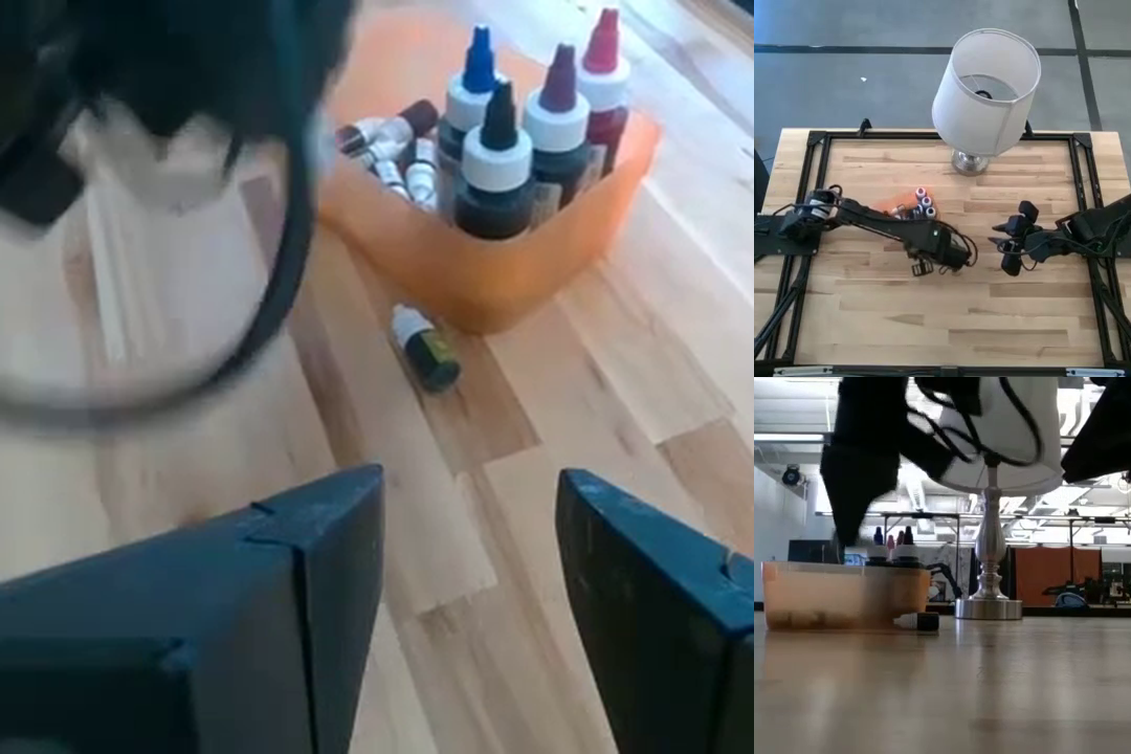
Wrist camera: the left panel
Seen from the camera, the food coloring at [531, 128] lies at a depth of 274 mm.
In my own camera frame, to point at the food coloring at [531, 128] I have to go up.
For alignment with the food coloring at [531, 128], the direction of travel is right.
